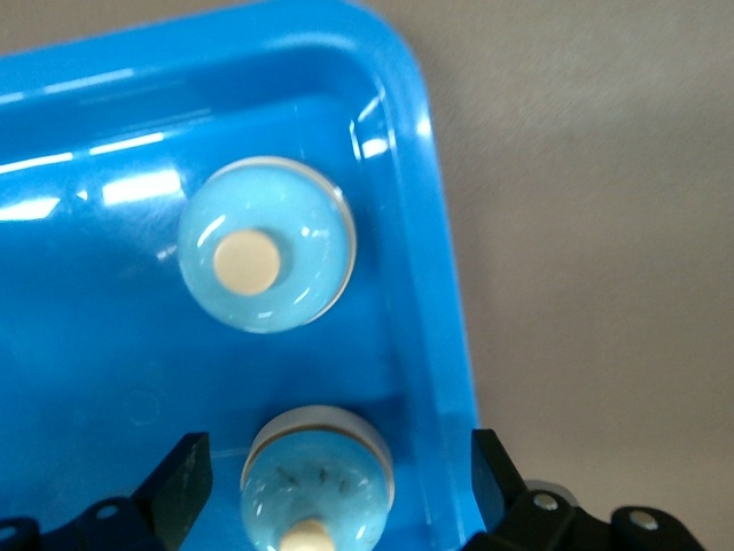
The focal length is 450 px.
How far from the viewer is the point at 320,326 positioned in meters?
0.18

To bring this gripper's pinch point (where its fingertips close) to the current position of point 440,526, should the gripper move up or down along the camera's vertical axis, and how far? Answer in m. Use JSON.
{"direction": "down", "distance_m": 0.046}

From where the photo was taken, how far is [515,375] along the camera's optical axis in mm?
188

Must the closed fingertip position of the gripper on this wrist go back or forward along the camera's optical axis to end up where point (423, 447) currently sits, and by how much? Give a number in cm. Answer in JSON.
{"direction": "forward", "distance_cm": 2.2}

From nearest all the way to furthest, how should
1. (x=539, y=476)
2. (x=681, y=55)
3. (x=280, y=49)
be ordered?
(x=280, y=49) < (x=681, y=55) < (x=539, y=476)

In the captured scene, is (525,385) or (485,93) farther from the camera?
(525,385)

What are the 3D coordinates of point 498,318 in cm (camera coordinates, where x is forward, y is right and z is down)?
(18.2, 5.3, 1.7)

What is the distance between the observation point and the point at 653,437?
0.19 meters

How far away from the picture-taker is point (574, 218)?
173 millimetres

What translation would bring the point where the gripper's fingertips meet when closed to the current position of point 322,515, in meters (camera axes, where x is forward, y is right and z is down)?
(-0.006, -0.006, 0.025)

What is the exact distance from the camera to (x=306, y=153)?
16.7 cm

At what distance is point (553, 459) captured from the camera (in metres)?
0.20

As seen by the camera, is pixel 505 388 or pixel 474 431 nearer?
pixel 474 431

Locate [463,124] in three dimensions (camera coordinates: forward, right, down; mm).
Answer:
(166, 35, -57)

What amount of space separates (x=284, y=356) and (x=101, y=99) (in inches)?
4.44

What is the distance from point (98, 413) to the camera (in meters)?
0.19

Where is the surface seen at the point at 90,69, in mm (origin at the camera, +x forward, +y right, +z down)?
(132, -84, -62)

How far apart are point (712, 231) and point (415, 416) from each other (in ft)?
0.46

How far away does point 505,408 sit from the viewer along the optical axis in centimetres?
19.1

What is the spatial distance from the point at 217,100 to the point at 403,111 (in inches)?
2.68

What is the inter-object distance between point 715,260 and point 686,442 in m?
0.08

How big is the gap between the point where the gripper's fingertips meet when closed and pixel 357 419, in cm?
2.2

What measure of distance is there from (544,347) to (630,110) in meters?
0.10

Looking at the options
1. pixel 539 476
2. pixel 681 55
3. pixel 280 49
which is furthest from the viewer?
pixel 539 476

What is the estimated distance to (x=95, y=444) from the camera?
0.19 metres

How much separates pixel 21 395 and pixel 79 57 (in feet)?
0.47

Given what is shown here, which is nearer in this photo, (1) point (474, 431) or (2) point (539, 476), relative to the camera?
(1) point (474, 431)
